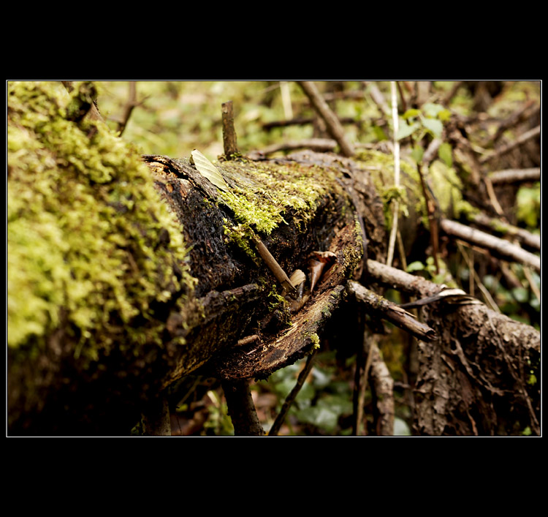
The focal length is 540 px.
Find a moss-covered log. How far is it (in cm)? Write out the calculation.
Location: (204, 273)
Opposite edges: (7, 240), (533, 335)
Size in the image = √((533 - 7)² + (335 - 240)²) = 535 px
Real size ≈ 65.0 cm
Distance from the camera = focal length · real size / size in the image = 540 · 65.0 / 535 = 65.6 cm
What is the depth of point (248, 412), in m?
0.855
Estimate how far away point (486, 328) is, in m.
0.941
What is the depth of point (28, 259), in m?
0.559
